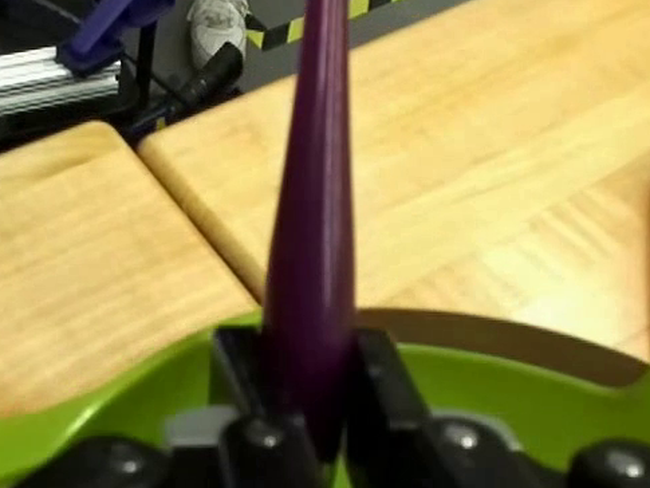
Is the purple handle near x=318, y=174 nearer to the point the photo was taken from than point x=185, y=201? Reply YES or NO.

YES

How much distance lies between point x=185, y=201 and the purple handle near x=318, y=174, point to point?

184 millimeters

distance camera point x=73, y=8

648 millimeters

Tell me how far into the scene point x=387, y=11 sits, measured from the camera.

1977 millimeters

What's the as-the-crow-flies distance from point x=334, y=330 to point x=73, y=8?

547 millimeters

What distance separates point x=493, y=61 from the camera?

408 millimeters

How much distance separates the camera from point x=421, y=385?

215 millimeters

